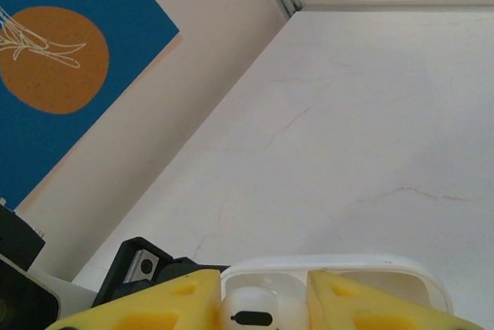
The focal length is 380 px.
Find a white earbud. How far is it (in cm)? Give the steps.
Location: (262, 322)
Endpoints: (218, 322), (308, 322)
Apparent size = 308 - 218 = 90 px
True size ≈ 2.0 cm
Depth = focal length · true size / apparent size = 380 · 2.0 / 90 = 8.4 cm
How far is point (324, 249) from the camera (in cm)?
43.0
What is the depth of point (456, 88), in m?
0.47
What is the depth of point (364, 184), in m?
0.45
